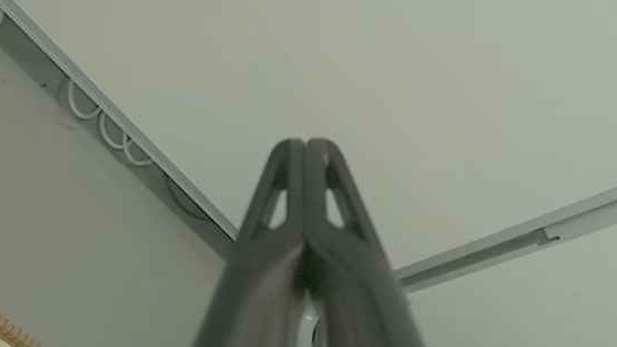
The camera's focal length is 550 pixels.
- farther from camera (the spot at pixel (511, 318) vs the spot at pixel (529, 153)): The spot at pixel (511, 318)
- the spot at pixel (437, 9)-to-spot at pixel (454, 152) depth gap: 0.14 m
- direct distance the spot at pixel (529, 153)–the spot at pixel (511, 318): 0.39 m
- measured depth of the spot at pixel (398, 78): 0.71 m
- the spot at pixel (142, 263) distance from lens: 0.80 m
- distance camera to the spot at pixel (586, 208): 0.84 m
- real distance the spot at pixel (454, 152) to the spot at pixel (586, 208): 0.24 m
- distance from the spot at pixel (437, 9) to the spot at pixel (142, 263): 0.53 m
